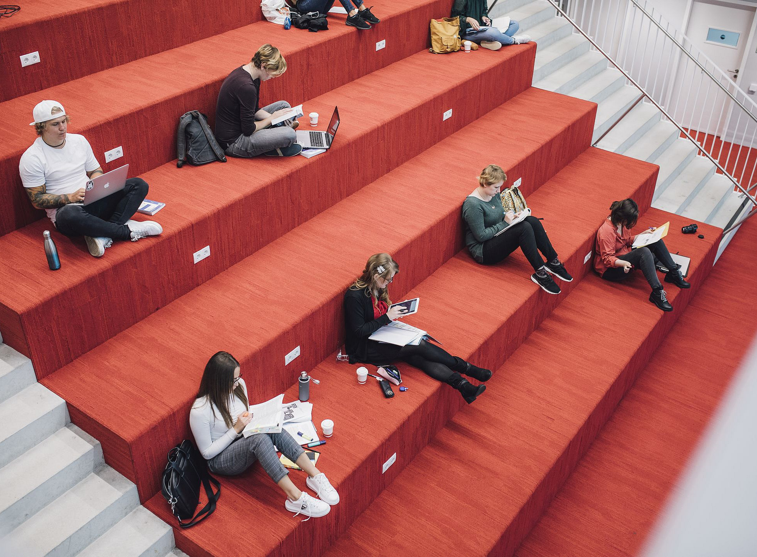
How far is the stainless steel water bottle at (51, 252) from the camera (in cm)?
371.7
